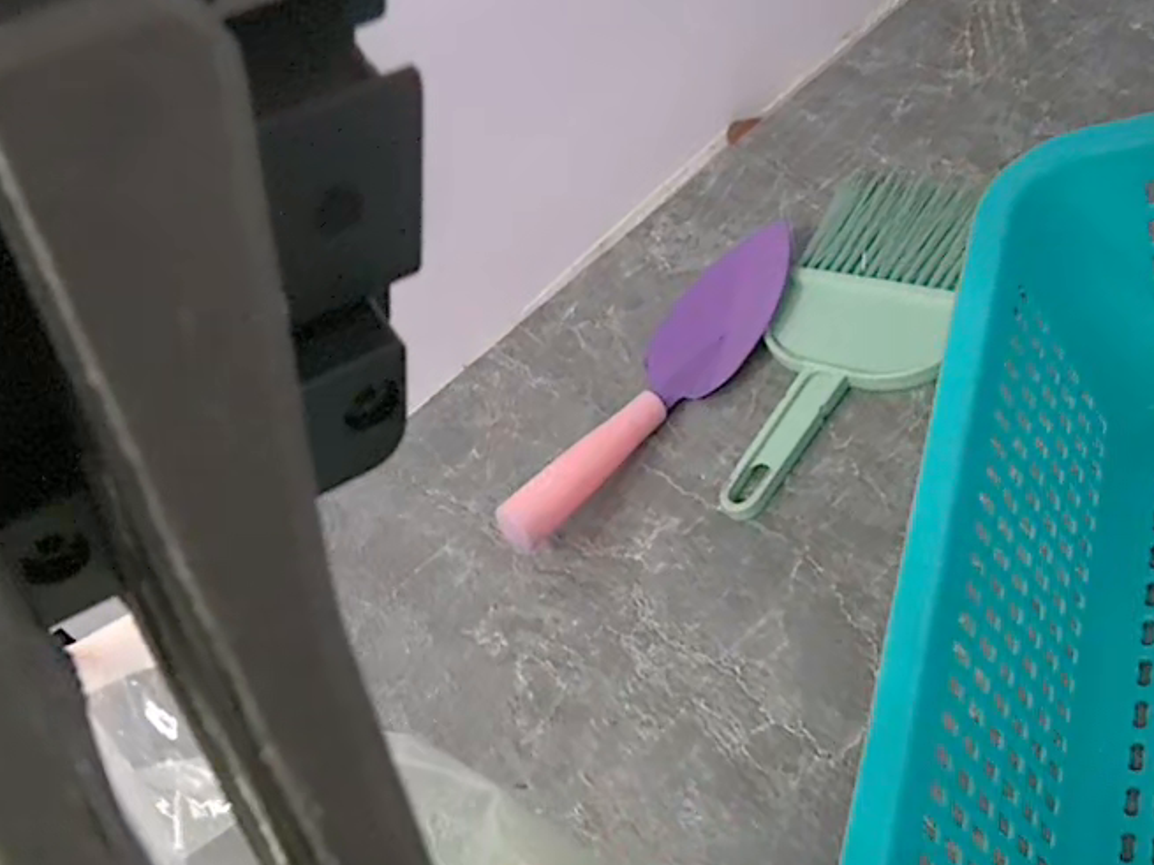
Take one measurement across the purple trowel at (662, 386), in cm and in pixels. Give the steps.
Real size: about 20.7 cm
Edge pixels: (523, 548), (792, 238)
Size in pixels = sqrt((792 - 523)^2 + (548 - 238)^2) = 410 px
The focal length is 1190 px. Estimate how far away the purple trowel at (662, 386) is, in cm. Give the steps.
Distance from the camera = focal length * real size / size in pixels = 1190 * 20.7 / 410 = 60.1 cm
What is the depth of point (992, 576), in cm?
37.5
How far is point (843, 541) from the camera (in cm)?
50.6
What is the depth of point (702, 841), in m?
0.47
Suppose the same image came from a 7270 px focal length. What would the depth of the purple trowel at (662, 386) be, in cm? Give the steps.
Distance from the camera = focal length * real size / size in pixels = 7270 * 20.7 / 410 = 367.0 cm
